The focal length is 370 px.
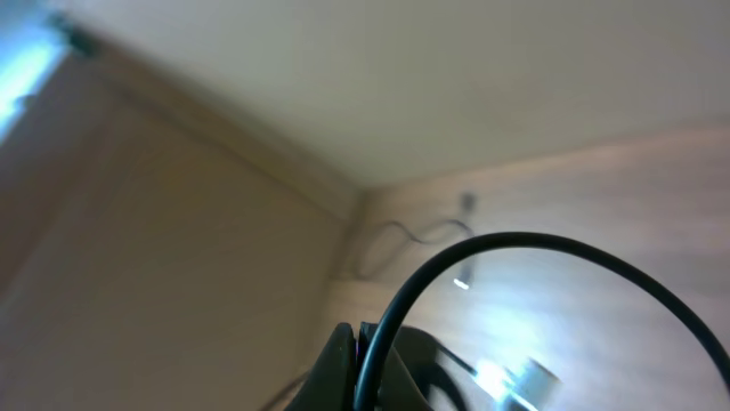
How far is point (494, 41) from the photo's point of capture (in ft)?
1.56

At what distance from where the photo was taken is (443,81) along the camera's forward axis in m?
0.57

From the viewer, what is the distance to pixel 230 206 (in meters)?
0.88

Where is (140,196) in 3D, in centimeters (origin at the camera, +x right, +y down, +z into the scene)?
(-46.8, -1.7, 78.1)

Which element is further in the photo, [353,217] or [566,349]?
[353,217]

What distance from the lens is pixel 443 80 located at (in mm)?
570

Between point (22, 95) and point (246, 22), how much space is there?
482 mm

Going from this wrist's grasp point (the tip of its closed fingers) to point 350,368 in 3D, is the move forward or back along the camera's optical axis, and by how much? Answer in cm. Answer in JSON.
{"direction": "back", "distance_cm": 2.4}

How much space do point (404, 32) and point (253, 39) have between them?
0.27m

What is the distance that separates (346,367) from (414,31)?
0.51m

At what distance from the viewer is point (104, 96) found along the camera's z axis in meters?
0.77

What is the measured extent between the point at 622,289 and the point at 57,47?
1065 mm

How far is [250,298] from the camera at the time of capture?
88.4 cm

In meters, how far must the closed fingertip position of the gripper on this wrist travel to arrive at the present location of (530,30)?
0.48

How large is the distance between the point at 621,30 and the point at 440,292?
0.48 meters

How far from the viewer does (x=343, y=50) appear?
58.0cm

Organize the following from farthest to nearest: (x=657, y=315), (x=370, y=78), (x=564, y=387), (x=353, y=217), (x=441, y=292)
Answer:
(x=353, y=217), (x=441, y=292), (x=370, y=78), (x=564, y=387), (x=657, y=315)

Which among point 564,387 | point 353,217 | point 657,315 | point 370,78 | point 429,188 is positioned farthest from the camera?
point 353,217

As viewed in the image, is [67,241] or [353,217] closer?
[67,241]

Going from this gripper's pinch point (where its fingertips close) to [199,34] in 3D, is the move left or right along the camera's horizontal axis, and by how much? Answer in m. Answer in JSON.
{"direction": "left", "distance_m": 0.288}

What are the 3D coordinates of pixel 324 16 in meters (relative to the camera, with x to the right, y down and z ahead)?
(-0.052, -0.270, 0.527)

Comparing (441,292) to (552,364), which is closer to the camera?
(552,364)

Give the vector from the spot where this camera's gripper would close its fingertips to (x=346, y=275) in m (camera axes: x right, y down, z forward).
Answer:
(-0.038, 0.148, 0.861)

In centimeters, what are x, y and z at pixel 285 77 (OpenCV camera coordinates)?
(-14.1, -23.9, 69.1)

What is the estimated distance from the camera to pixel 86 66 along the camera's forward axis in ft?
2.47

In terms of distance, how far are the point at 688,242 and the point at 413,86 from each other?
42.5cm

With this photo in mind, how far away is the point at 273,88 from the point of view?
737mm
